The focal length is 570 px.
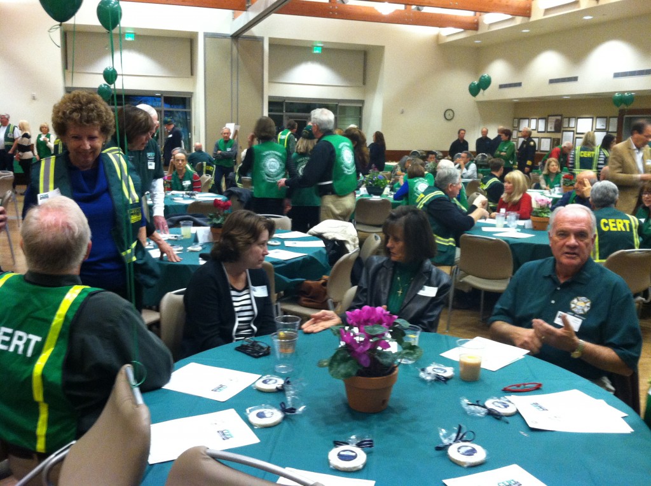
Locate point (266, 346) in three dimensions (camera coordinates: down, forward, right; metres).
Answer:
(0.41, 2.26, -0.23)

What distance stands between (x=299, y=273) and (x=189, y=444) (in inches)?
101

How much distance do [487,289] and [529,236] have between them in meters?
0.81

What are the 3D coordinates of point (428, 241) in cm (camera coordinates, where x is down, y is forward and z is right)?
(-1, 276, 50)

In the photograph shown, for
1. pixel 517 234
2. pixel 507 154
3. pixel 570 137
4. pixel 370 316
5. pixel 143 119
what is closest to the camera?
pixel 370 316

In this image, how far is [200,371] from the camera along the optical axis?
2.04 metres

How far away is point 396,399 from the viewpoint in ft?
5.99

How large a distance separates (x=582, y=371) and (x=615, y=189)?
2.50 meters

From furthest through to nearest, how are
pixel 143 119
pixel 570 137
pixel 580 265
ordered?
1. pixel 570 137
2. pixel 143 119
3. pixel 580 265

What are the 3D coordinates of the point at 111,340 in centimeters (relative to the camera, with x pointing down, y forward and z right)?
(28, 162, -61)

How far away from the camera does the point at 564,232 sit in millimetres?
2533

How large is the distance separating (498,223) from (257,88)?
10.4m

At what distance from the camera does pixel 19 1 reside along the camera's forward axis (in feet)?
43.3

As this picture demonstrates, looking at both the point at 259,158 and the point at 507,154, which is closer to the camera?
the point at 259,158

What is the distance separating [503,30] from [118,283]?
1395 centimetres

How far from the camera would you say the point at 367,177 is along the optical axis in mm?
8453

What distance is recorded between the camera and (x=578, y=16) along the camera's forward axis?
12.2 m

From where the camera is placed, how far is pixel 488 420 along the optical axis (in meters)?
1.71

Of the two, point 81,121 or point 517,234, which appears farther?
point 517,234

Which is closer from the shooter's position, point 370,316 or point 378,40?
point 370,316

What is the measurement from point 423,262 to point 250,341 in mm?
967

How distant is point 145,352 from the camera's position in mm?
1775

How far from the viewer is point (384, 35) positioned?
15.9 metres
